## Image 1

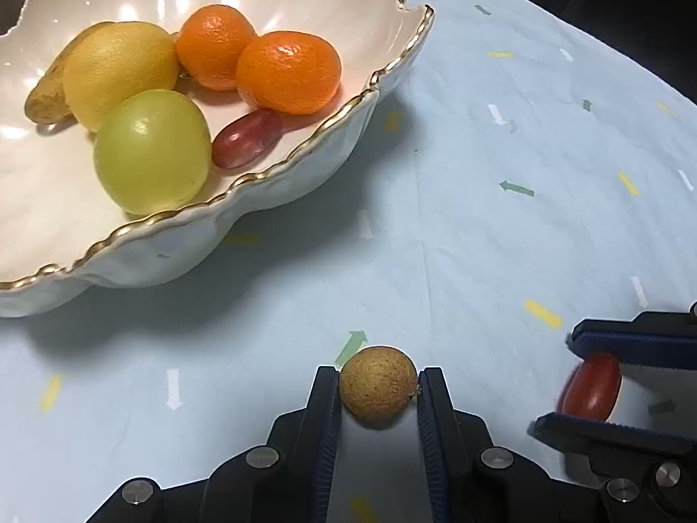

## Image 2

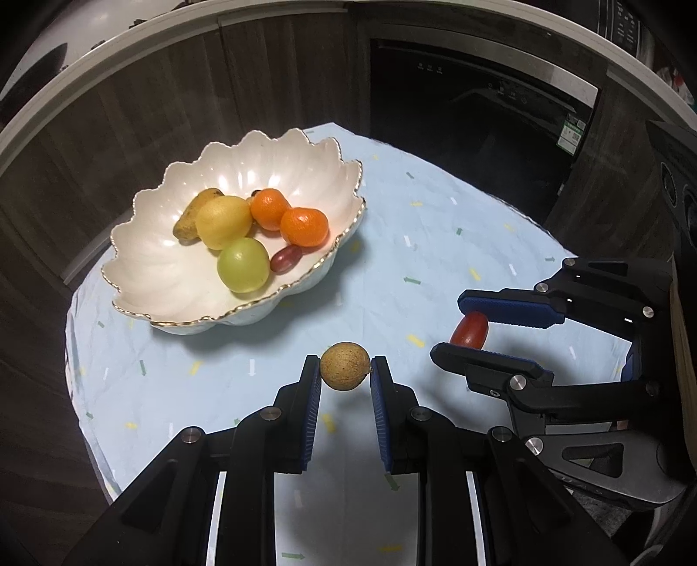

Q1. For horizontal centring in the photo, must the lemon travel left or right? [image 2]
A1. right

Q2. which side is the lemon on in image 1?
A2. left

